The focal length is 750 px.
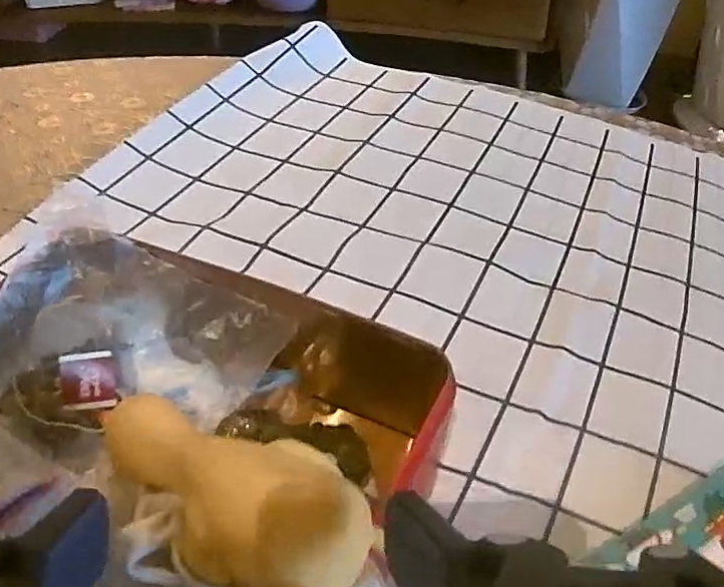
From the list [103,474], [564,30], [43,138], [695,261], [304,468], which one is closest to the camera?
[304,468]

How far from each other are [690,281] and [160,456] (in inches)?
13.13

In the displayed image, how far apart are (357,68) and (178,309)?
1.267 ft

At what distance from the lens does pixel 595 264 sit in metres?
0.422

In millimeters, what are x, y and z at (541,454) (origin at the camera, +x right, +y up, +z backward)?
(79, -68, -312)

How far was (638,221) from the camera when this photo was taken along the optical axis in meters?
0.464

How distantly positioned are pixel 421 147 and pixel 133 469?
35.3cm

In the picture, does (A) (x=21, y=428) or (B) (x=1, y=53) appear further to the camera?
(B) (x=1, y=53)

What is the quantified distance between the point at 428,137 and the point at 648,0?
4.263ft

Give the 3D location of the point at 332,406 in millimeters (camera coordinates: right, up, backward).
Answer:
(-12, -47, -308)

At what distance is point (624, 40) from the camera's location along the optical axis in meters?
1.591

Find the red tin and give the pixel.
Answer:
[422,422]

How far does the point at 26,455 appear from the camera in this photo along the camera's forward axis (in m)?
0.240

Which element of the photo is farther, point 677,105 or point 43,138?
point 677,105

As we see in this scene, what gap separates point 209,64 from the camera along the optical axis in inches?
23.95

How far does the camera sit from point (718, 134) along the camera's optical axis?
5.328 ft

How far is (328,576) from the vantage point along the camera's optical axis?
17.6 cm

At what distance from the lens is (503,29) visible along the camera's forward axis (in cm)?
160.3
